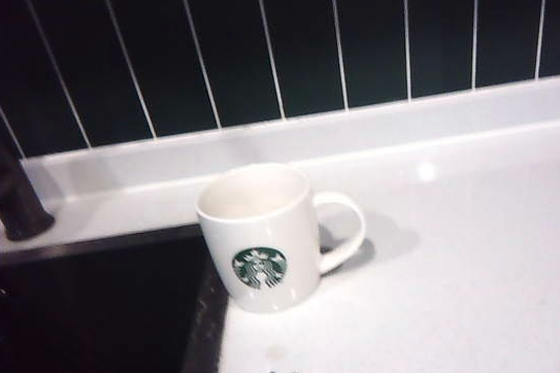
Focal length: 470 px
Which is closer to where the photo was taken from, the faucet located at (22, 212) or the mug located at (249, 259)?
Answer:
The mug
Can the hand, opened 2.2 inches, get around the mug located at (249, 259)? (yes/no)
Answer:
No
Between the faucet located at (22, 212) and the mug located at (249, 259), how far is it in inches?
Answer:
About 12.7 inches
